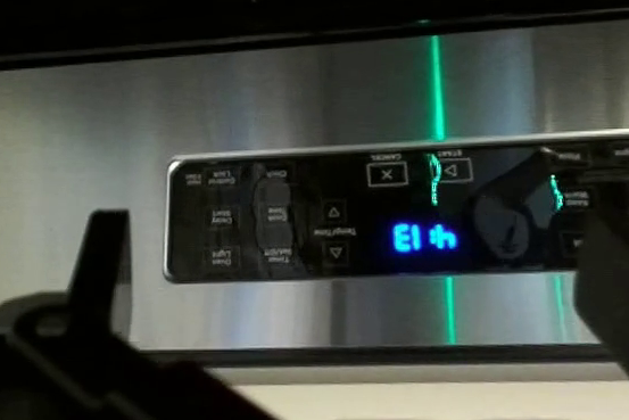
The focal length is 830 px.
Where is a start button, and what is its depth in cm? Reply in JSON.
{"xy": [454, 170], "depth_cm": 40.9}
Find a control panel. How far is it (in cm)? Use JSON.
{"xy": [301, 225], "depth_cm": 41.5}
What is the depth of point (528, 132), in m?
0.41
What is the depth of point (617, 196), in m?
0.39
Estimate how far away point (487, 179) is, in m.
0.41
